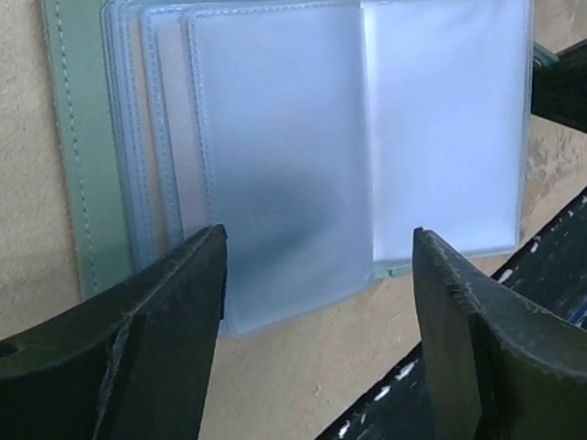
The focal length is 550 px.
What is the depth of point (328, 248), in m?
0.172
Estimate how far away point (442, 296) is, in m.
0.107
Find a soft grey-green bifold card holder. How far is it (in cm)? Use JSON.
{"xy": [325, 117], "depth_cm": 16.1}
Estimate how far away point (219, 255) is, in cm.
13.8
